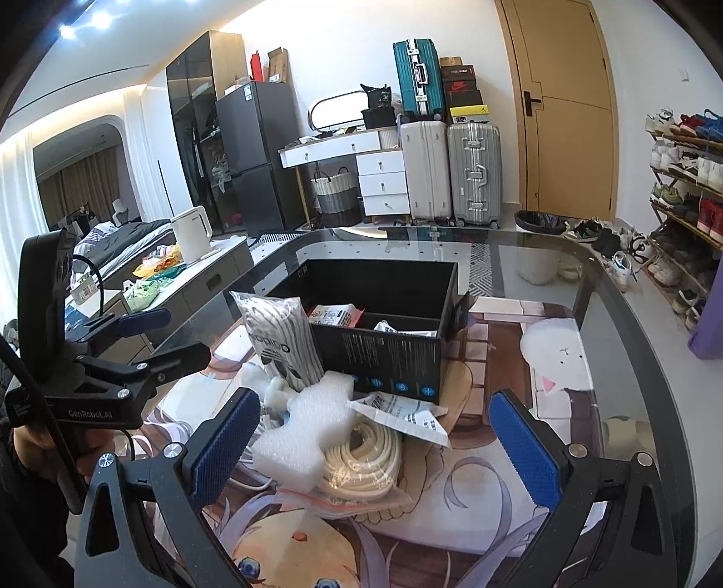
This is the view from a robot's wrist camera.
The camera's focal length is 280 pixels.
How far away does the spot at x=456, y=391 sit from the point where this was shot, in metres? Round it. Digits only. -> 0.22
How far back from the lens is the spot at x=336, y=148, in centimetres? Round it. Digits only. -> 186
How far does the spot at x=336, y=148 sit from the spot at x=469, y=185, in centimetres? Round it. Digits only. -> 98
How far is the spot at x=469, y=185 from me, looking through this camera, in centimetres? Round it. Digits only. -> 165
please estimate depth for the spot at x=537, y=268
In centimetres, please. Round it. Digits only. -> 40
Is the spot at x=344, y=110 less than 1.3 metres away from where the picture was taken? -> no
